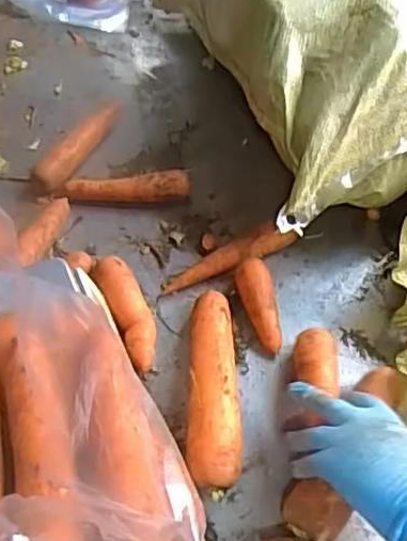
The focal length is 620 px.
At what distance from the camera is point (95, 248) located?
2.270 ft

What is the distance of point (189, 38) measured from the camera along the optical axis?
0.871 metres

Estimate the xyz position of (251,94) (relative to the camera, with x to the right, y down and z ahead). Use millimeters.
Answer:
(48, -184, 673)

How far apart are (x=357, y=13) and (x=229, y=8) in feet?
0.460

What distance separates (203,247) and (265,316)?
0.360 feet

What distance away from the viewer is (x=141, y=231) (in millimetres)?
704

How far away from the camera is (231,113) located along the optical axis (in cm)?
79.3

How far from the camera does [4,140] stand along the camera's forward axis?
2.471 ft

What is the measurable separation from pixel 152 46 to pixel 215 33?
159mm

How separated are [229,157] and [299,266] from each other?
16.8 cm

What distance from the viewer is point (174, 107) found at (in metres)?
0.803

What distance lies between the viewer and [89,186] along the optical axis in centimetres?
70.9

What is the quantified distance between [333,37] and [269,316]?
0.925 feet

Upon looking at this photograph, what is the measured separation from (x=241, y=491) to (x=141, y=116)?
46.9 cm

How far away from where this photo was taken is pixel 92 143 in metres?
0.736

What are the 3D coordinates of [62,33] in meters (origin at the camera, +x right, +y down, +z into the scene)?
(-0.194, -0.320, 0.848)

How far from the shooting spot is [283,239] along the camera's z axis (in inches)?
26.71

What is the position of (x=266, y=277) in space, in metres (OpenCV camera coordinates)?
(0.063, 0.009, 0.650)
